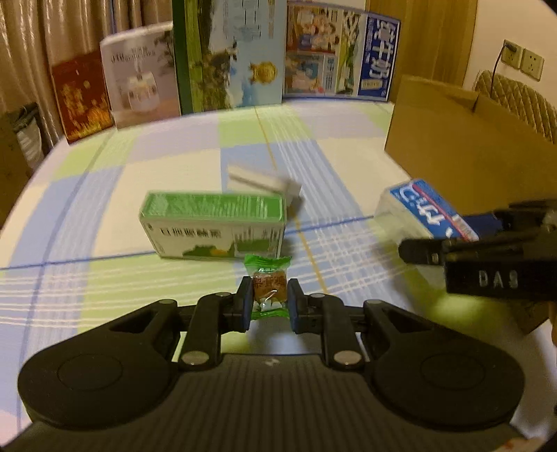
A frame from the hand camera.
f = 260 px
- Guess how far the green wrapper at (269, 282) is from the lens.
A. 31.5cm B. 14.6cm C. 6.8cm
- B
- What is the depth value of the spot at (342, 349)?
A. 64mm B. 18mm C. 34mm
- A
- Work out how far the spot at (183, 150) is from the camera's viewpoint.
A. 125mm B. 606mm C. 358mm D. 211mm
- C
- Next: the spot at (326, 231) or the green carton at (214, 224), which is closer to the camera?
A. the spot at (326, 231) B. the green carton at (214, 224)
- B
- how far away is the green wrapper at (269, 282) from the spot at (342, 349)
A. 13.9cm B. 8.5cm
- B
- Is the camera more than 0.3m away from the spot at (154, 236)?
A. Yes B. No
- B
